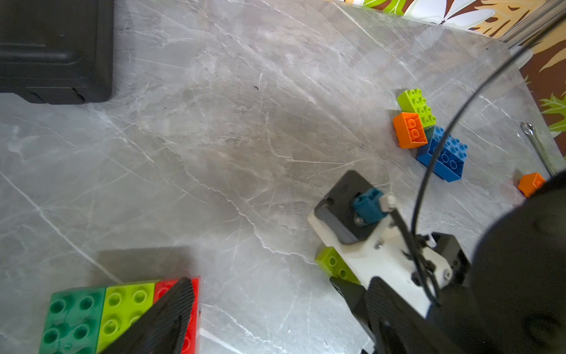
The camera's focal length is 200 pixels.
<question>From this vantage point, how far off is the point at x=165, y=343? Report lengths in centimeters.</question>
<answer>7.9 cm</answer>
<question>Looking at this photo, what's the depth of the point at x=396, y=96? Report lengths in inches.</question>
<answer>13.8 in</answer>
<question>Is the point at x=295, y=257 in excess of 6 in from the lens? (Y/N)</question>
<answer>Y</answer>
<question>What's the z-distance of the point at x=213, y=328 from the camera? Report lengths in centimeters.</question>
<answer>18.9 cm</answer>
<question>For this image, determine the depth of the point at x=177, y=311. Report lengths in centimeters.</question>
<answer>8.2 cm</answer>
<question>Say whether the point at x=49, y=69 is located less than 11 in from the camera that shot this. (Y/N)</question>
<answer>Y</answer>
